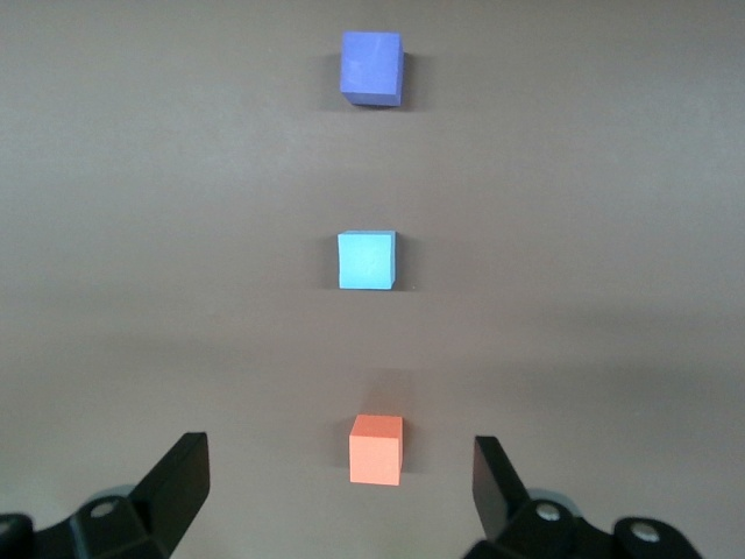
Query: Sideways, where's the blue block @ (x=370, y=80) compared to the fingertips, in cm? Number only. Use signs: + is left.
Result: -0.9
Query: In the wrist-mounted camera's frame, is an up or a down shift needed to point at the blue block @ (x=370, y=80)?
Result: up
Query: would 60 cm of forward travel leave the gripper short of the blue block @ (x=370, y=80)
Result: no
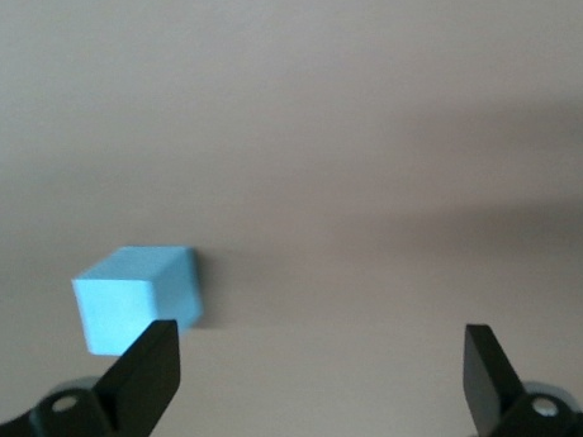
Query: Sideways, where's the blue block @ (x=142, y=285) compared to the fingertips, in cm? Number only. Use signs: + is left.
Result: 13.7
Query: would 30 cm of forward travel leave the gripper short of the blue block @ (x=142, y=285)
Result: no
